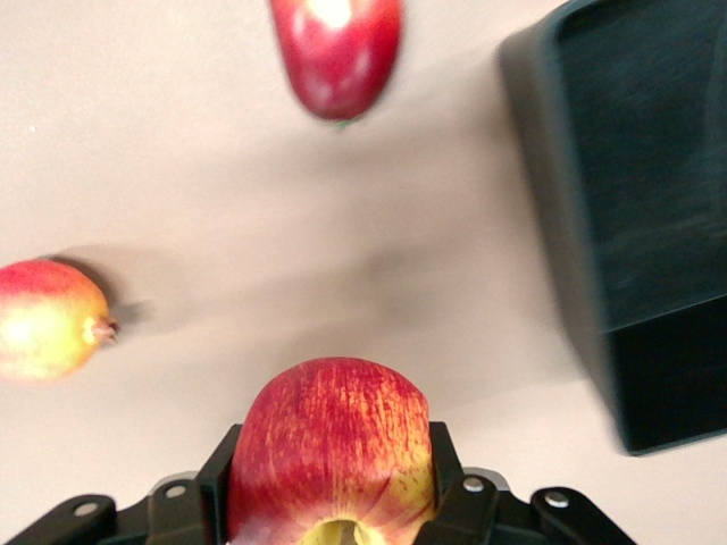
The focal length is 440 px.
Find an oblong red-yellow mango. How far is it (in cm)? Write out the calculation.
Location: (337, 52)
Edges: (282, 60), (395, 60)
Span in the image = 395 - 282 = 113 px
Physical span ≈ 5.5 cm
Depth = focal length * physical span / span in the image = 440 * 5.5 / 113 = 21.4 cm
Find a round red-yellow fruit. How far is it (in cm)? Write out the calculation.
Location: (46, 319)
Edges: (59, 262), (59, 377)
Span in the image = 377 - 262 = 115 px
Physical span ≈ 7.3 cm
Depth = focal length * physical span / span in the image = 440 * 7.3 / 115 = 27.9 cm
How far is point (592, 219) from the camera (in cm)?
29.2
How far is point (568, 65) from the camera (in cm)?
25.0
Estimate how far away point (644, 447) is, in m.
0.249
